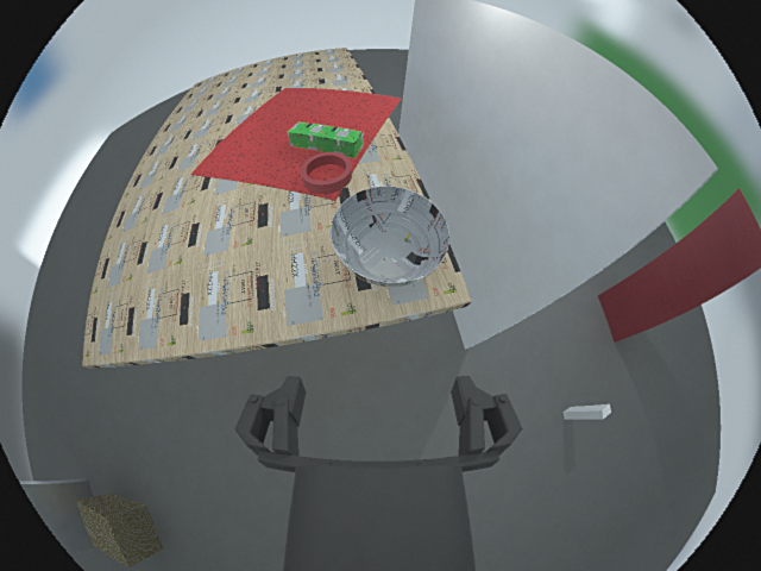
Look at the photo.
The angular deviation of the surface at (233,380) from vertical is 90°.
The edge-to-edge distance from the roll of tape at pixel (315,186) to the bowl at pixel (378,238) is 8cm.
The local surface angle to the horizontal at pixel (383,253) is 0°.
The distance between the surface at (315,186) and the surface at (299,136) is 16cm.
